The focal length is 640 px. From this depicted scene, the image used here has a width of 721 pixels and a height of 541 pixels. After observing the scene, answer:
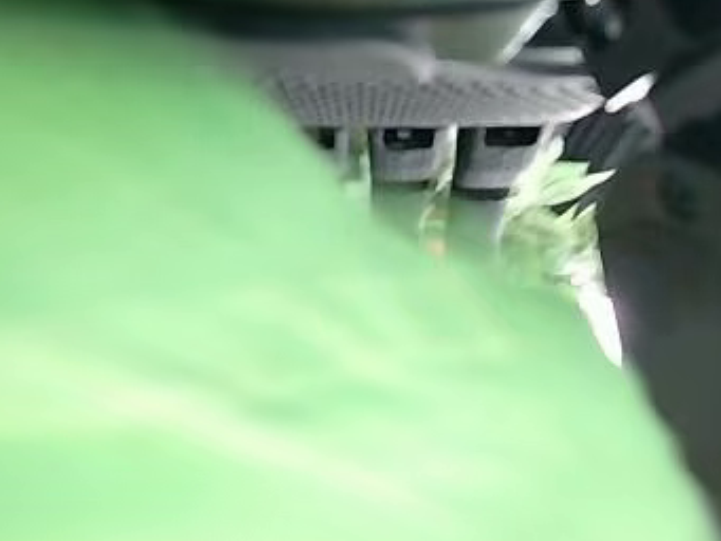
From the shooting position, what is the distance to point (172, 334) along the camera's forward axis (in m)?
0.059

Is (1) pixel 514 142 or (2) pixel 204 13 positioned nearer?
(2) pixel 204 13

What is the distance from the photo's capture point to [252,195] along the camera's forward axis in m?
0.068

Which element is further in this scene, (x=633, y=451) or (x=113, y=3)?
(x=633, y=451)

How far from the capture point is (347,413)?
0.063m

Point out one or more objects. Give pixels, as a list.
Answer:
- blurred green leaf (127, 427)

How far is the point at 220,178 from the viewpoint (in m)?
0.067

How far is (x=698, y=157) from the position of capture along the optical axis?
6.6 centimetres

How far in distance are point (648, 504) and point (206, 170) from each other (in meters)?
0.065

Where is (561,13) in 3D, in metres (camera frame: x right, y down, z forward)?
(0.022, -0.028, 0.073)

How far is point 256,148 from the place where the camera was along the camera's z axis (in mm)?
70

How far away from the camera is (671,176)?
2.76 inches

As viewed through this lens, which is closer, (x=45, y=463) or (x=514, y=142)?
(x=45, y=463)

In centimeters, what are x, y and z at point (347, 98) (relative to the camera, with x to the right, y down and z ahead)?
(-0.1, -1.8, 6.9)

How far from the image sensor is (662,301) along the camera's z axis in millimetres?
76

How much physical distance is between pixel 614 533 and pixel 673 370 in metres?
0.027

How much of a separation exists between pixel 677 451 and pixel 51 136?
0.080m
